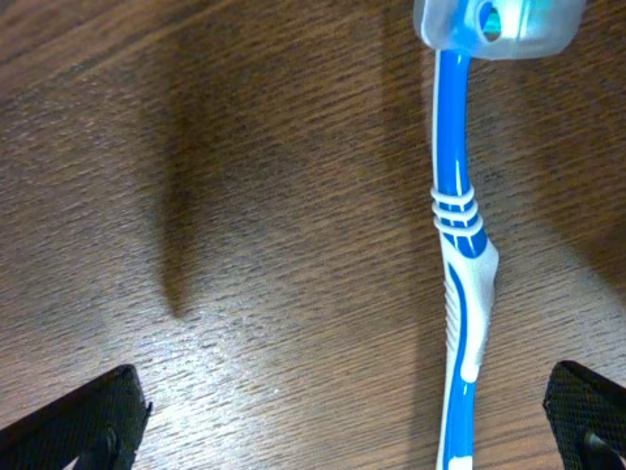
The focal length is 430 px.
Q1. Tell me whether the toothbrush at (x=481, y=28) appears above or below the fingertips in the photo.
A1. above

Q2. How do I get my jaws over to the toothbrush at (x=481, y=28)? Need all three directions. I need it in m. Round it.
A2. right by 0.02 meters, up by 0.07 meters and back by 0.00 meters

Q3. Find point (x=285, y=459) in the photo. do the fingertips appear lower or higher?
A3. higher

